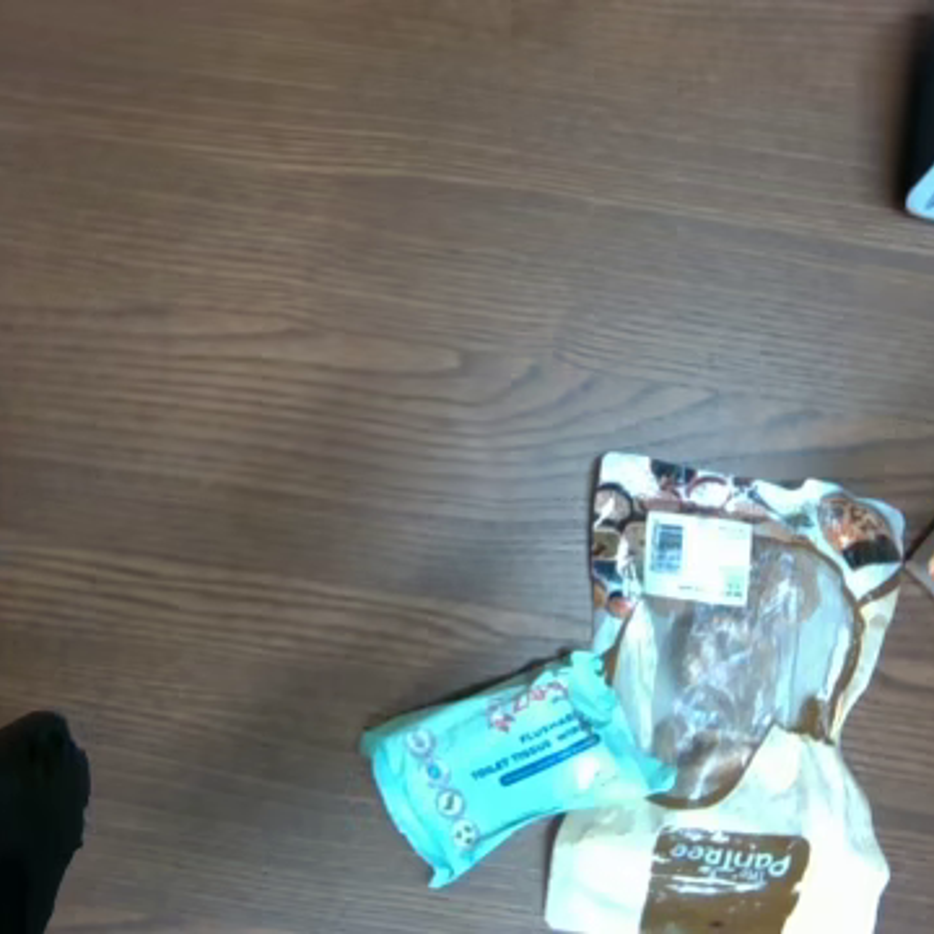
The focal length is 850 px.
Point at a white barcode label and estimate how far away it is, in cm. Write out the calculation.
Location: (699, 561)
Edge pixels: (646, 553), (749, 564)
Apparent size = √((749 - 646)² + (564 - 553)²) = 104 px
Actual size ≈ 4.8 cm
Distance = focal length · actual size / apparent size = 850 · 4.8 / 104 = 39.2 cm
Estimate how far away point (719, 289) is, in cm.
43.6
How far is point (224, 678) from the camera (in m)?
0.400
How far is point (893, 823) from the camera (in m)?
0.415
